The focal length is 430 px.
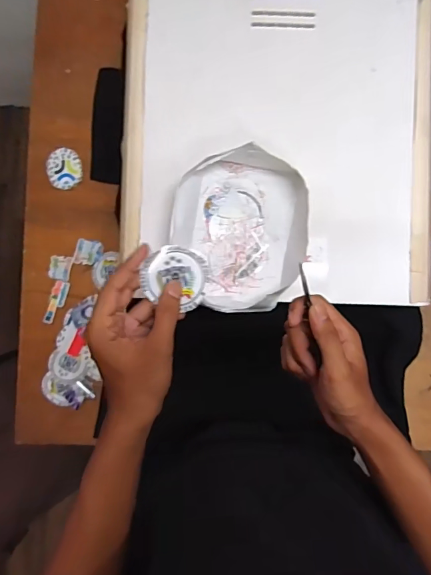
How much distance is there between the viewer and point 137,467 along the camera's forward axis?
1.291 ft

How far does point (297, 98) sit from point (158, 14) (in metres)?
0.211

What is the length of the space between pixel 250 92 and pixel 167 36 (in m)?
0.130

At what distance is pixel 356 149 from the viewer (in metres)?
0.543

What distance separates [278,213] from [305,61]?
204 mm

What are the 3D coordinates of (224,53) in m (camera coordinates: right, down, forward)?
(0.013, -0.304, 0.560)

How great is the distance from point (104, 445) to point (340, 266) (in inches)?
13.36

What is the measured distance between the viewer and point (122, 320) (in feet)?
1.335

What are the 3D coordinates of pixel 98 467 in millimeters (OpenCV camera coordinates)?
(-101, 156, 378)

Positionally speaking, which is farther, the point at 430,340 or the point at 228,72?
the point at 430,340

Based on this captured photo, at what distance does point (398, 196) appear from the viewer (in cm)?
53.8

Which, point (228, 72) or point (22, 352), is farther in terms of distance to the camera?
point (22, 352)

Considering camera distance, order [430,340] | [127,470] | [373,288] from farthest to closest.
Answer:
[430,340], [373,288], [127,470]

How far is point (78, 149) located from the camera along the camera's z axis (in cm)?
72.8

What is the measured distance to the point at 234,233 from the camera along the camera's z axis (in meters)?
0.546

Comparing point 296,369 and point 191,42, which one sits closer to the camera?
point 296,369

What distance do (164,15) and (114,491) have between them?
563mm

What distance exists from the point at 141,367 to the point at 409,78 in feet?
1.611

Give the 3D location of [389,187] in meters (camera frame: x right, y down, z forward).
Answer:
(0.224, -0.128, 0.538)

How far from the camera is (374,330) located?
0.616 metres

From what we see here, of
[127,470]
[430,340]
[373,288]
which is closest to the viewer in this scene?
[127,470]

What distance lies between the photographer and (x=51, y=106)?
0.739m

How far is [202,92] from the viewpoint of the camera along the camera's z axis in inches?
22.10
